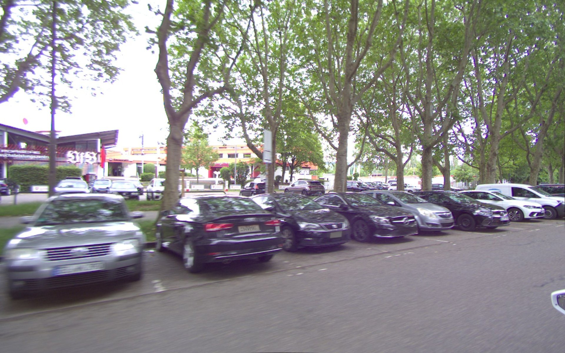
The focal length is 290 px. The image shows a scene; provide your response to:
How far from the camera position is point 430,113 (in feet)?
53.9

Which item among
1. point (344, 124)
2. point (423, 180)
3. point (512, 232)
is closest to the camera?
point (512, 232)

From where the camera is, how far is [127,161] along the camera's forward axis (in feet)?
177

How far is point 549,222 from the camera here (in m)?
11.6

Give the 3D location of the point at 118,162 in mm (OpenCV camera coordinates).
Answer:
(-30991, -2917, 54028)

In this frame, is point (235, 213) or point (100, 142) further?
point (100, 142)

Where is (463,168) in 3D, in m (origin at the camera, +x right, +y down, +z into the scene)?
(42.74, -2.18, 69.26)

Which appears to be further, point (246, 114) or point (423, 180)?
point (246, 114)

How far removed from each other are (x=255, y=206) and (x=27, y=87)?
21.4m

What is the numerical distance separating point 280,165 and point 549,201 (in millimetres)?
39741

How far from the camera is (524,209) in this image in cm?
1305

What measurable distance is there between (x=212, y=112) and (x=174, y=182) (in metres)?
17.4

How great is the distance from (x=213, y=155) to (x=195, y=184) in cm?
435

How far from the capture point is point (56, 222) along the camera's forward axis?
4.66 metres

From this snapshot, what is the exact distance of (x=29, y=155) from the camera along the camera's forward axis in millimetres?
31742

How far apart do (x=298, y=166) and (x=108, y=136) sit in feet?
93.8

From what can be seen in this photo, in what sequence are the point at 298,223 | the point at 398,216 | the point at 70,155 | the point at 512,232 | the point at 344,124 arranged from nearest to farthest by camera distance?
1. the point at 298,223
2. the point at 398,216
3. the point at 512,232
4. the point at 344,124
5. the point at 70,155

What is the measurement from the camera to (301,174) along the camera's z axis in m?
59.5

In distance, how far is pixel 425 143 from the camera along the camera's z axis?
645 inches

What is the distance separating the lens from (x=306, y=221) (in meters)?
6.84

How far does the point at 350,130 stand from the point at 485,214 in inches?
894

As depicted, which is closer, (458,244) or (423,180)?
(458,244)

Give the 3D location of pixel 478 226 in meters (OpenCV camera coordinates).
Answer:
(7.19, 1.71, 10.73)
